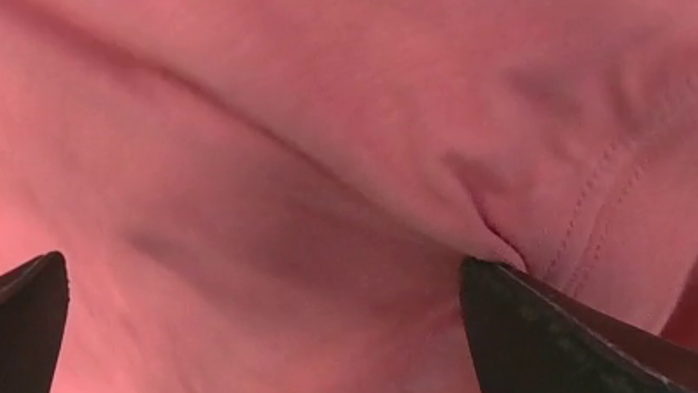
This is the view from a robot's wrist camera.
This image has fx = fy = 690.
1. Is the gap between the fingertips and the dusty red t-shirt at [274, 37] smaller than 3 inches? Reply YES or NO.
YES.
